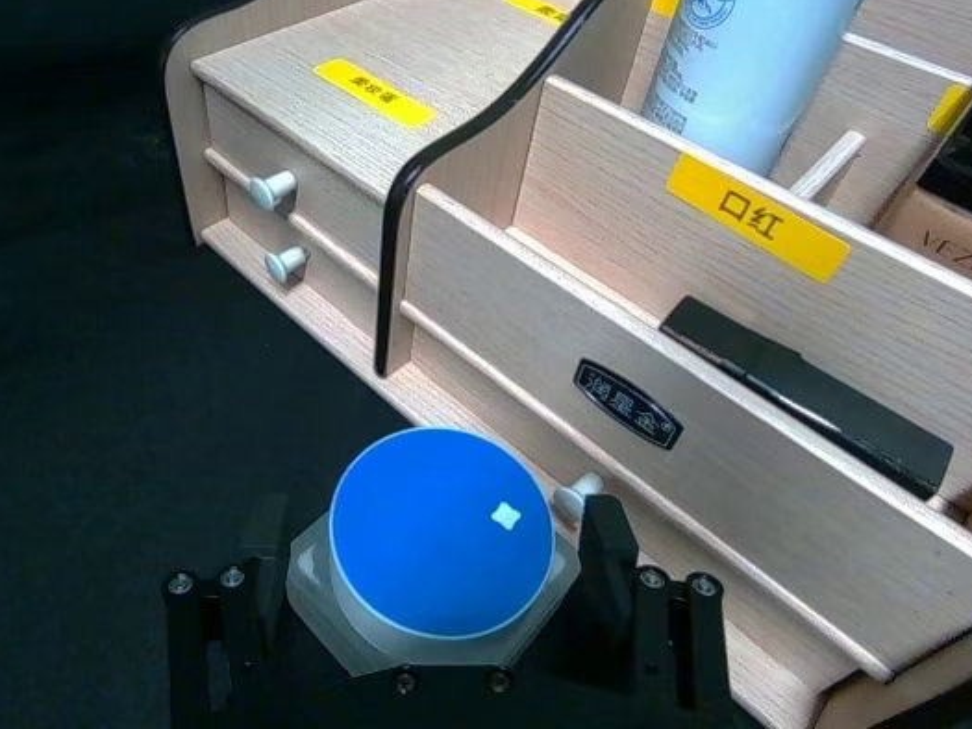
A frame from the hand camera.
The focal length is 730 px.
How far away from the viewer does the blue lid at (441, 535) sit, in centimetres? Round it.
Depth: 17 centimetres.
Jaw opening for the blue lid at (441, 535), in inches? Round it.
2 inches wide.
